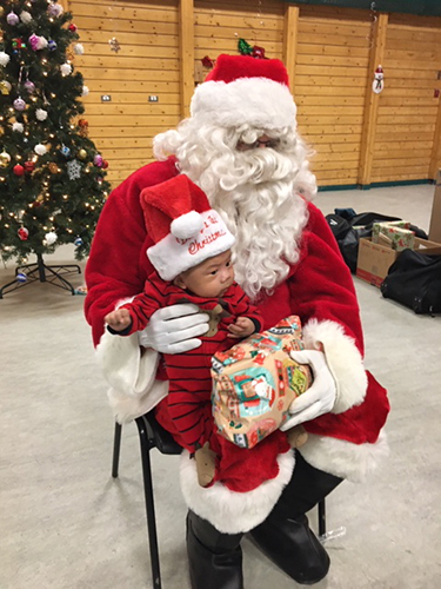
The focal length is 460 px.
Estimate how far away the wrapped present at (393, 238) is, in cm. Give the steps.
Endpoints: (371, 237), (415, 236)
Actual size ≈ 33.6 cm
Apparent size = √((415 − 371)² + (237 − 236)²) = 44 px
Depth = focal length × actual size ÷ apparent size = 460 × 33.6 ÷ 44 = 351.3 cm
